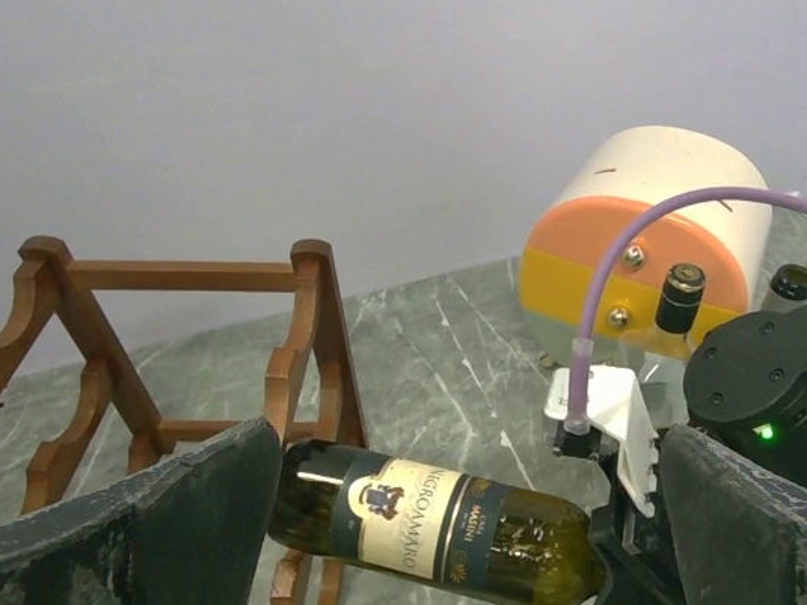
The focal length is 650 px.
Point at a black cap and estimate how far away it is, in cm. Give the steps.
Position in the image: (687, 278)
Edge pixels: (669, 331), (691, 264)
Apparent size = sqrt((691 - 669)**2 + (331 - 264)**2) = 71 px
Real size ~ 5.3 cm
Distance = focal length * real size / apparent size = 650 * 5.3 / 71 = 48.5 cm
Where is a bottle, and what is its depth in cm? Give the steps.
Position in the image: (477, 537)
Edge pixels: (427, 583), (455, 472)
Apparent size = sqrt((455 - 427)**2 + (583 - 472)**2) = 114 px
Real size ~ 6.6 cm
Distance = focal length * real size / apparent size = 650 * 6.6 / 114 = 37.6 cm
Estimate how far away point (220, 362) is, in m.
0.770
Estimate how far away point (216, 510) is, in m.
0.113
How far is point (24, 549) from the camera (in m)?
0.073
